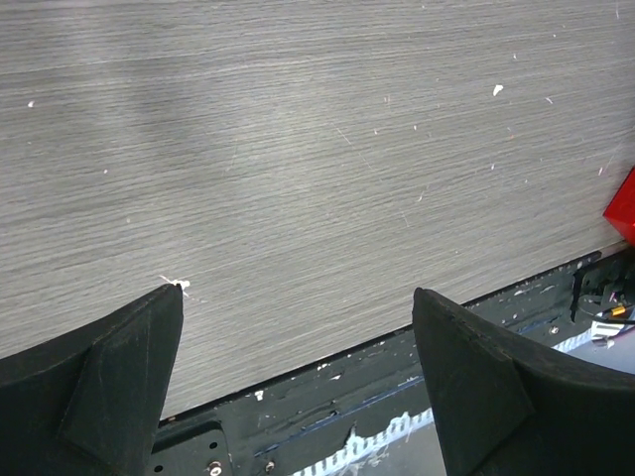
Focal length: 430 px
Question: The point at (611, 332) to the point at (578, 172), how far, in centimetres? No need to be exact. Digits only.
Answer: 27

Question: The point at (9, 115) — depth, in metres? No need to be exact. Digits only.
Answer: 0.20

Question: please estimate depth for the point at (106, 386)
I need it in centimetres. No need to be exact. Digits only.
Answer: 9

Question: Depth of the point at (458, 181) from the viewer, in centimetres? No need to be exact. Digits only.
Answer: 35

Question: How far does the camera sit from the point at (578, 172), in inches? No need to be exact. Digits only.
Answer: 17

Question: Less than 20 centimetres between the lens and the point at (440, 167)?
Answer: No

